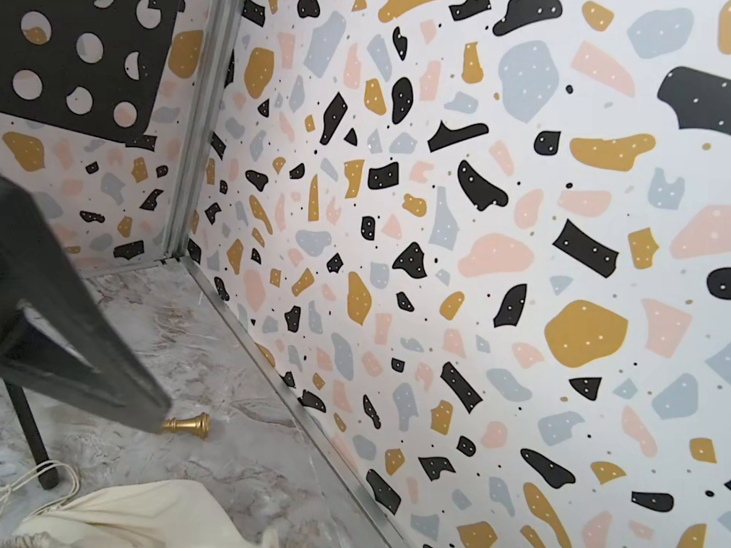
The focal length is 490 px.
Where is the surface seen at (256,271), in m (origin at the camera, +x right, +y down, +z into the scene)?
(-0.173, -0.002, 0.732)

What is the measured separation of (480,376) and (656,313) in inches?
6.51

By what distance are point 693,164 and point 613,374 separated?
166 mm

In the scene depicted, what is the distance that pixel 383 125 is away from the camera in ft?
1.846

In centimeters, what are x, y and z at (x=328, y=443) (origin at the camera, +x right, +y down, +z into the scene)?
(-5.6, 22.2, 66.6)

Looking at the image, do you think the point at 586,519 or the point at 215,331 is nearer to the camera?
the point at 586,519

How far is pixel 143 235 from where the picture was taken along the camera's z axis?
2.612 ft

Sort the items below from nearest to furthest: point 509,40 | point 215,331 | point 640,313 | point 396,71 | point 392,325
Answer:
1. point 640,313
2. point 509,40
3. point 396,71
4. point 392,325
5. point 215,331

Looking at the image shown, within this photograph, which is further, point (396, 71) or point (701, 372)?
point (396, 71)

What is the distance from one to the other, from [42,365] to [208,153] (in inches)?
26.17

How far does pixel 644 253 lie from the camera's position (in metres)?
0.439

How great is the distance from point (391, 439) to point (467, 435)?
0.105 m

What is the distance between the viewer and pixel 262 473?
572mm

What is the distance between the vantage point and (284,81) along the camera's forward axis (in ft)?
2.103

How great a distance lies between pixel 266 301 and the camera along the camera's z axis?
72.7 cm

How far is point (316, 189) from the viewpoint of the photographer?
63.3 cm

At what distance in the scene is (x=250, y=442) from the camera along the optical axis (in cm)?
59.8

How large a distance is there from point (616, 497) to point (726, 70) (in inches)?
13.01

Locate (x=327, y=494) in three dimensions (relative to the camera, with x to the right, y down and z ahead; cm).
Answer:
(-5.1, 26.0, 59.7)

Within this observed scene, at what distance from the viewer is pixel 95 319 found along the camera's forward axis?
0.436 ft

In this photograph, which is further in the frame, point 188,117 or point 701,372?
point 188,117

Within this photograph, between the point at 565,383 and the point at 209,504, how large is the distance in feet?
1.149

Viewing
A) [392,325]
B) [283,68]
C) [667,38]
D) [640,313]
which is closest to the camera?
[667,38]
